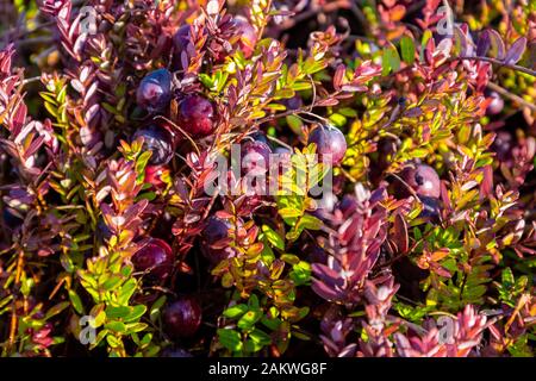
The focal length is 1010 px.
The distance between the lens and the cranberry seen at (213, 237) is 36.6 cm.
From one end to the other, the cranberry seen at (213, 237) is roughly 1.6 cm.
